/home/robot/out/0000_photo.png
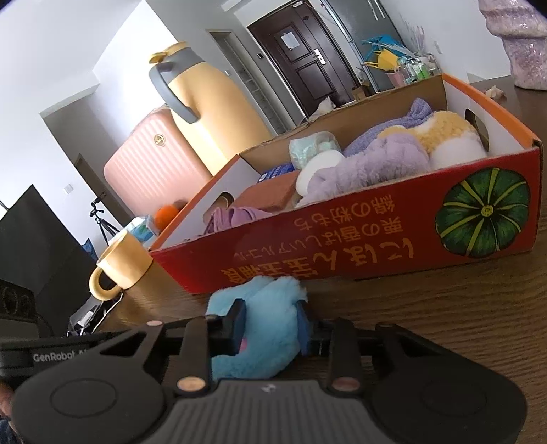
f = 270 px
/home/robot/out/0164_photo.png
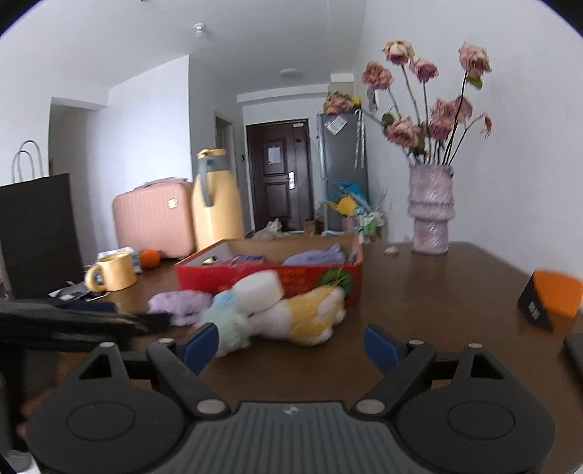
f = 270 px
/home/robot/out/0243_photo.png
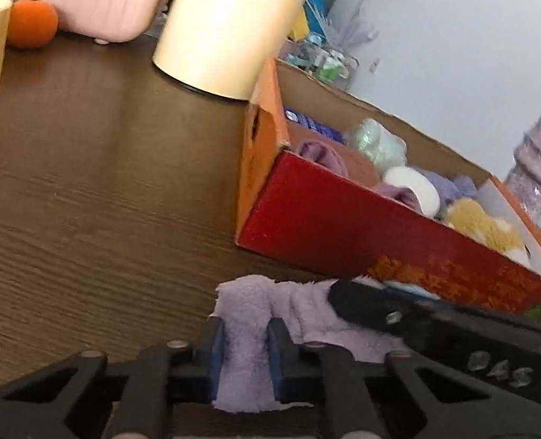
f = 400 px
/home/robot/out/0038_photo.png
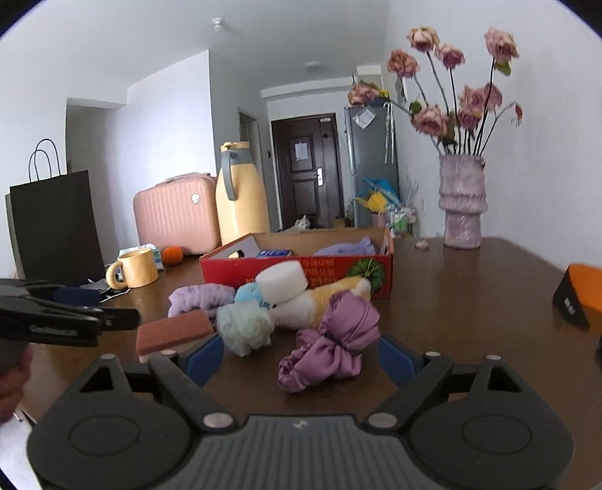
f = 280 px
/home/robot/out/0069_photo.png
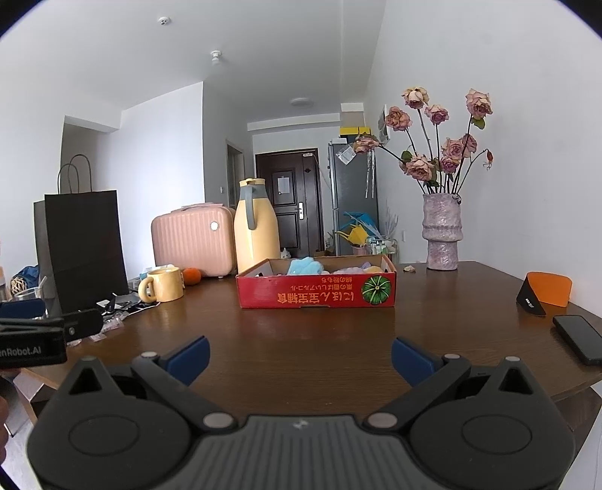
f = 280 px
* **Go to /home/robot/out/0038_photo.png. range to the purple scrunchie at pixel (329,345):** 9.9in
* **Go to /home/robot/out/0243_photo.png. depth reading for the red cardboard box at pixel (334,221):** 8.9in
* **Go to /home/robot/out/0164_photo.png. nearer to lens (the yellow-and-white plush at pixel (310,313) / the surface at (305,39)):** The yellow-and-white plush at pixel (310,313)
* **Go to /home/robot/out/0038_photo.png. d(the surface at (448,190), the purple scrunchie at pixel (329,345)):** 22.6in
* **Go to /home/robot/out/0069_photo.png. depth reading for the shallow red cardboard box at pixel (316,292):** 22.3in
